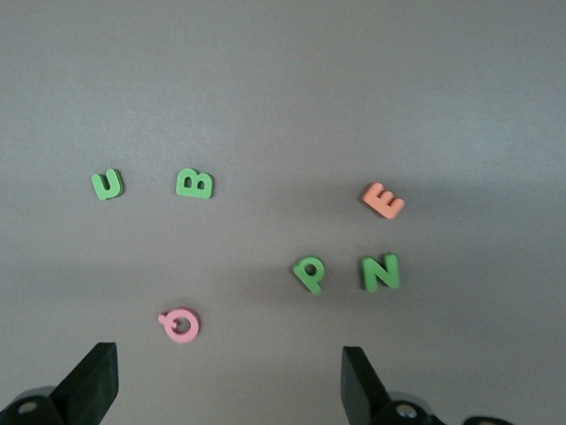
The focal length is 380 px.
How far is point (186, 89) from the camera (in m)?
0.334
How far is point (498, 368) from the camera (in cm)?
36.0
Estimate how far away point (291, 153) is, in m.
0.339
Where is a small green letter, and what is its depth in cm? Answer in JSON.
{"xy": [308, 269], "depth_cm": 35.2}
